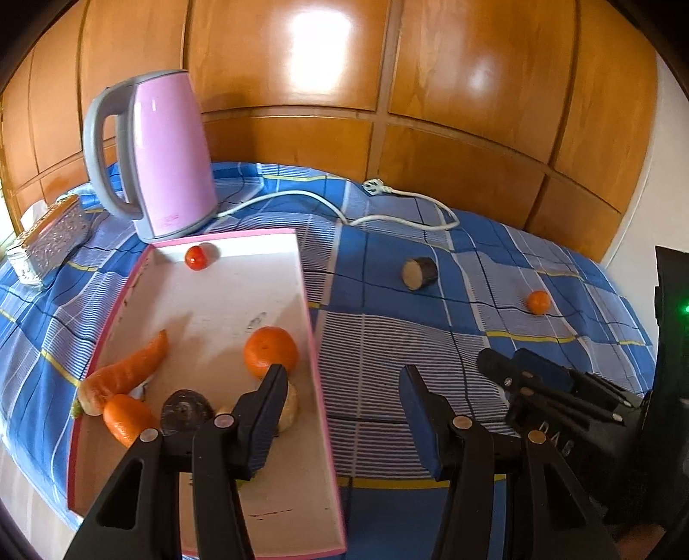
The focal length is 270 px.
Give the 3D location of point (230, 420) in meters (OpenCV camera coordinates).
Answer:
(-0.036, 0.039, 0.074)

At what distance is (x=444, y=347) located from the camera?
23.5 centimetres

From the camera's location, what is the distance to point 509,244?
16.40 inches

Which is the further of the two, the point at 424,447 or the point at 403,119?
the point at 403,119

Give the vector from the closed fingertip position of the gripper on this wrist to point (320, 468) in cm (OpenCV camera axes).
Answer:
(-1.3, 7.2, 1.2)

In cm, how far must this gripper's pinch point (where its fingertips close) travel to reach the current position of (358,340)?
10.3

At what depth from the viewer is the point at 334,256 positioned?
0.317 metres

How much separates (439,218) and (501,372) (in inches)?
13.22

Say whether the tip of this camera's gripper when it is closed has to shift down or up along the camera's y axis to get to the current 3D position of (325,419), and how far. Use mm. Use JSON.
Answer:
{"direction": "down", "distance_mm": 35}

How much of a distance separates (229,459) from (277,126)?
506mm

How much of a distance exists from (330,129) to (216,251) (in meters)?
0.307

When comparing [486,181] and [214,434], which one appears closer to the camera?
[214,434]

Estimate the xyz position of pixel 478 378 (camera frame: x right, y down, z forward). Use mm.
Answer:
(125, 72, 211)

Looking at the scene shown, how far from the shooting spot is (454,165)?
432 mm

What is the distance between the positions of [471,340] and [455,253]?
0.156 meters

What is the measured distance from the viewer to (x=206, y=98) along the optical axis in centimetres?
34.8

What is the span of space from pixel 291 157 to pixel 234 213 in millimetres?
172

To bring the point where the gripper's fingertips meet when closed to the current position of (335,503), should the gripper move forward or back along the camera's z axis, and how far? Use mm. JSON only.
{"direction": "back", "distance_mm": 24}

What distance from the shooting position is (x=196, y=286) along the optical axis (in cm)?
25.0

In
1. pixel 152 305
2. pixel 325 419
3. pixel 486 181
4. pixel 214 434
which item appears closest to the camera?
pixel 214 434

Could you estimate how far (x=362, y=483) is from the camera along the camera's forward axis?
141 millimetres

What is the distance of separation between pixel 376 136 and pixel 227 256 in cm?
34.1

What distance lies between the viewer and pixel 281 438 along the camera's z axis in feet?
0.510

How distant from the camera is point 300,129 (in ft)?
1.332

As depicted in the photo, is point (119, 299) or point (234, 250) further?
point (234, 250)

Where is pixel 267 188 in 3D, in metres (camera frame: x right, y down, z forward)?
(-0.140, -0.208, 0.453)

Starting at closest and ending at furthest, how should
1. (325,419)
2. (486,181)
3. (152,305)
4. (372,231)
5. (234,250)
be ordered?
(325,419), (152,305), (234,250), (372,231), (486,181)
